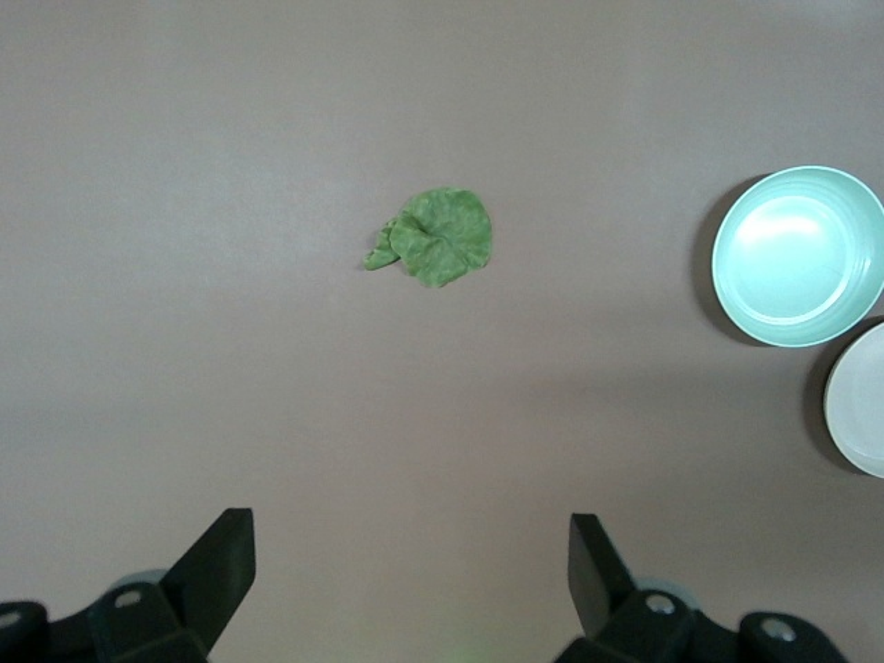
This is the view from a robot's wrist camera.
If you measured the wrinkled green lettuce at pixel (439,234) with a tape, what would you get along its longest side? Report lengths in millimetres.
147 millimetres
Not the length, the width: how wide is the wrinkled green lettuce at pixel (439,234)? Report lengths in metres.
0.100 metres
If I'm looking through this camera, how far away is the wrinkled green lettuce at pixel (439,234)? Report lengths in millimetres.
602 millimetres
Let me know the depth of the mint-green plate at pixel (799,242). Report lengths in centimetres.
60.4 centimetres
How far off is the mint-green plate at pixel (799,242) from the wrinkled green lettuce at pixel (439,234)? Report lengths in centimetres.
40.9 centimetres
